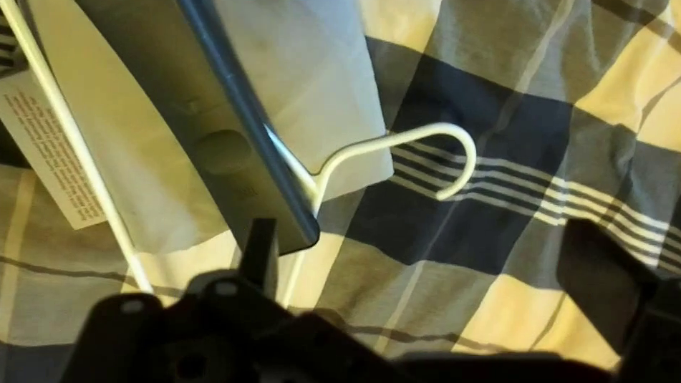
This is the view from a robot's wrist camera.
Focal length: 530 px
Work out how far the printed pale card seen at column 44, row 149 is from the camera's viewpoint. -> The printed pale card seen at column 44, row 149 sits about 30.5 cm away.
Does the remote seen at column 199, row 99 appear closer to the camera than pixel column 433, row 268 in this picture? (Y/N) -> Y
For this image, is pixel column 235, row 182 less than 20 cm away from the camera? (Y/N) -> N
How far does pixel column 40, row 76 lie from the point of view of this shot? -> Somewhere near 26.8 cm.
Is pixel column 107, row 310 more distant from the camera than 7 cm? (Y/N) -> Y
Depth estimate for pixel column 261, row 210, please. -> Depth: 31.5 cm.
